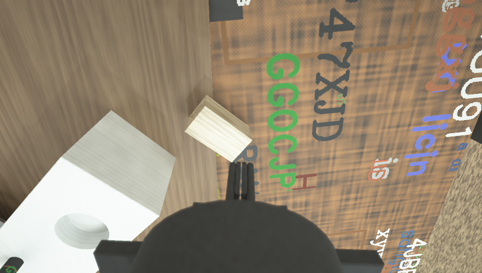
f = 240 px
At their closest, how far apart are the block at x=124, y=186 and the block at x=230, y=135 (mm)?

38 mm

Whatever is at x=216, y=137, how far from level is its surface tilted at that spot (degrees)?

0°

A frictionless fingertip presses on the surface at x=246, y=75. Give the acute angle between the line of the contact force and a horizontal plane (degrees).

90°

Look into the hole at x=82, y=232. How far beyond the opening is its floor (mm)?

14 mm

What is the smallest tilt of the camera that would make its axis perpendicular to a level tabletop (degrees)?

27°

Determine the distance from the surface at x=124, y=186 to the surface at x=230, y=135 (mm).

80 mm

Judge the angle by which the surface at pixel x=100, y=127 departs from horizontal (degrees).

90°

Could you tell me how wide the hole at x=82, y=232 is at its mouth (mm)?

33 mm

